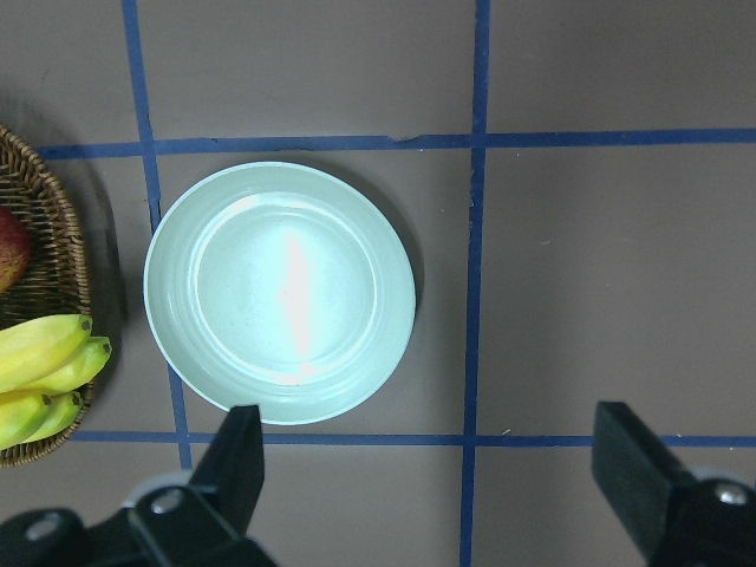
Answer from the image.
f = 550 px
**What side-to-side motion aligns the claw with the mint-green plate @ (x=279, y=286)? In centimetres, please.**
Probably 9.9 cm to the left.

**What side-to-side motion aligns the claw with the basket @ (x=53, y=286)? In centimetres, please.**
Probably 27.5 cm to the left.

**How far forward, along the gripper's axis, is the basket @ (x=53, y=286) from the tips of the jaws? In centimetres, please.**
It's 26.3 cm.

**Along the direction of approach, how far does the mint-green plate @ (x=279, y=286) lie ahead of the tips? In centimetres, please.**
That'd be 26.1 cm.

